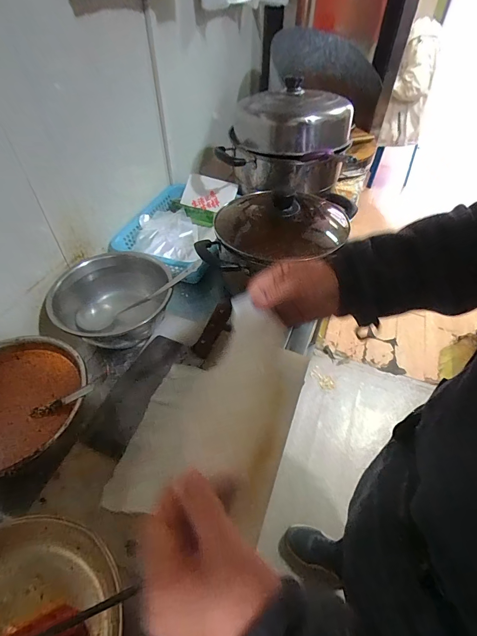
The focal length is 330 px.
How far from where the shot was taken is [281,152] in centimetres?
71.1

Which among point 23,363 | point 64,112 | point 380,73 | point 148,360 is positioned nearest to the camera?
point 23,363

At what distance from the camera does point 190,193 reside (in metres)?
0.857

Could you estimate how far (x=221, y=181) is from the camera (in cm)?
85.5

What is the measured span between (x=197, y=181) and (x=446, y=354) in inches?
60.52

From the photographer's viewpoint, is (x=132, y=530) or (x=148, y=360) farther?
(x=148, y=360)

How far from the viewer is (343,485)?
1.254 m

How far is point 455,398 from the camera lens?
337 millimetres

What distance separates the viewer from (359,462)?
131.5cm

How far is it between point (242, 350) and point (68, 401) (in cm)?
28.9

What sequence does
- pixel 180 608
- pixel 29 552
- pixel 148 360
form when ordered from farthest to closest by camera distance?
pixel 148 360, pixel 29 552, pixel 180 608

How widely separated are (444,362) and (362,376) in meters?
0.432

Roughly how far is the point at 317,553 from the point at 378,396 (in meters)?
0.751

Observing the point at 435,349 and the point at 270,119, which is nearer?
the point at 270,119

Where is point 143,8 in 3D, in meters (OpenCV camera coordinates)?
(-0.176, -0.571, 0.614)

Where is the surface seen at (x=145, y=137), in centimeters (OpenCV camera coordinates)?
(-33.9, -65.8, 121.0)

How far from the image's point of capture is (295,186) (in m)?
0.771

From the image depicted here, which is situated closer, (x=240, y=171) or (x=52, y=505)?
(x=52, y=505)

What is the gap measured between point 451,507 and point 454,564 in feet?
0.154

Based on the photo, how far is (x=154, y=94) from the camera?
1.008 metres

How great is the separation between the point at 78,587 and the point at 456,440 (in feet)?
1.481

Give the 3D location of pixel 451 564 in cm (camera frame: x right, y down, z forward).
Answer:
(19.1, 22.1, 29.9)

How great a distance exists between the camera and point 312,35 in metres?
1.065
